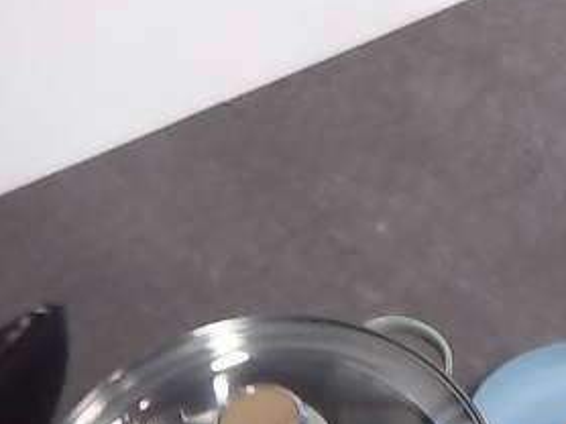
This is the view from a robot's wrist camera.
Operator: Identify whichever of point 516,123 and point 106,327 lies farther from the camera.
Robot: point 516,123
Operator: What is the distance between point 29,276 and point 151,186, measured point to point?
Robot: 14.6 cm
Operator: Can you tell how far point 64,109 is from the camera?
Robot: 92.9 cm
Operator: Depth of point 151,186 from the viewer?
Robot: 90.6 cm
